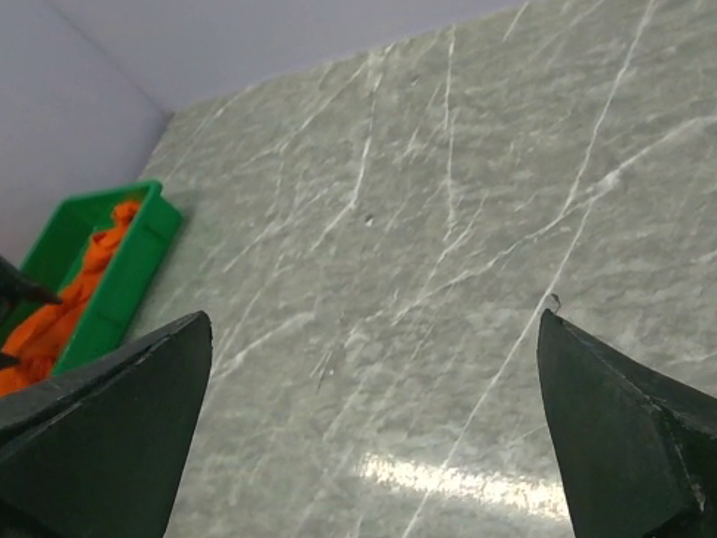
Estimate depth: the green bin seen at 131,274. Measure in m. 0.721 m
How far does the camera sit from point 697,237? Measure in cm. 38.7 cm
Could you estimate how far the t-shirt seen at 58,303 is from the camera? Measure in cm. 69.6 cm
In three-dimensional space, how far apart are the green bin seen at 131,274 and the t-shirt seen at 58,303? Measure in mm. 86 mm
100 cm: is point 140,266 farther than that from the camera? No
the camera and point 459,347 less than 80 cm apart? Yes
